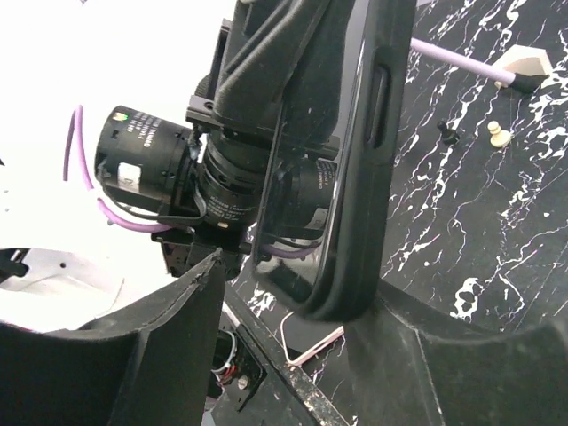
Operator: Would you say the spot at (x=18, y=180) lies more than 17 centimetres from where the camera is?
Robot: yes
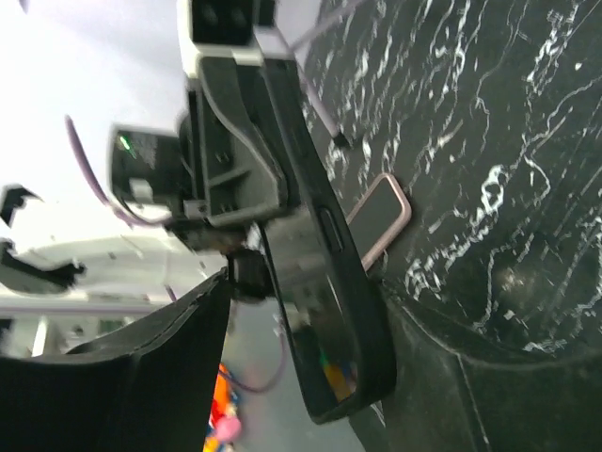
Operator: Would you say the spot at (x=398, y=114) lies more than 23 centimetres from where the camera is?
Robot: yes
